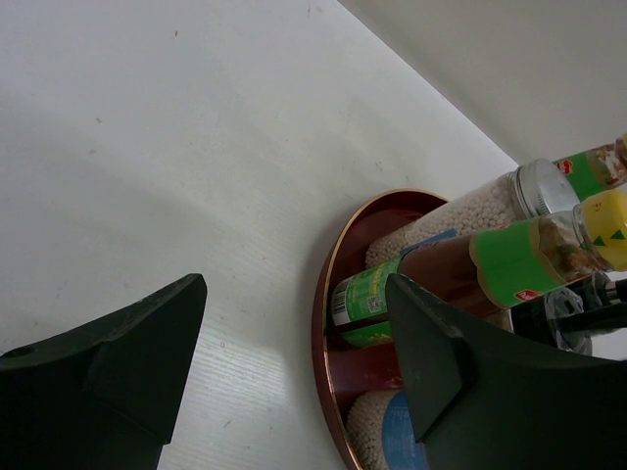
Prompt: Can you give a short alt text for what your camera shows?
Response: A black two-fingered gripper is over a pale surface beside a dark red rack filled with bottles and jars.

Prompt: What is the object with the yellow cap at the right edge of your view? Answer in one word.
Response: Bottle

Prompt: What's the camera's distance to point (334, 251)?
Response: 282 mm

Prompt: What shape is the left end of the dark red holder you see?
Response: The left end of the holder is curved and rounded.

